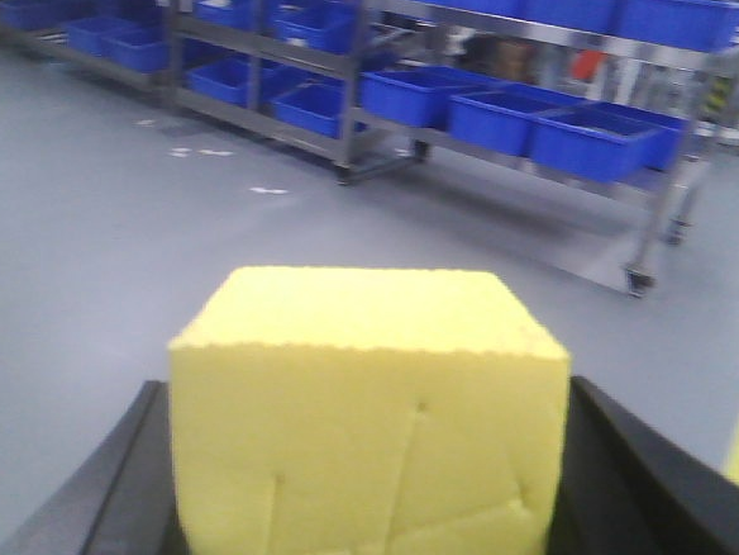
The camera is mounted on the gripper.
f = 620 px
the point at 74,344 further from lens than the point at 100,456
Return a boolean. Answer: True
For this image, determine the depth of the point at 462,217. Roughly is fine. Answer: Approximately 9 ft
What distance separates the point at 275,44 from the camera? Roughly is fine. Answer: Approximately 10 ft
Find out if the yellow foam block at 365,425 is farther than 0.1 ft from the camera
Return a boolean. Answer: True
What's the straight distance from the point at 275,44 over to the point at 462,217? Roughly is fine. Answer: Approximately 4 ft
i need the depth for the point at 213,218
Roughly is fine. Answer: Approximately 8 ft
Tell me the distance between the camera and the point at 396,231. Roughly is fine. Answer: Approximately 8 ft
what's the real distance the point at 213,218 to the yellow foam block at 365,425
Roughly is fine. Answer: Approximately 8 ft
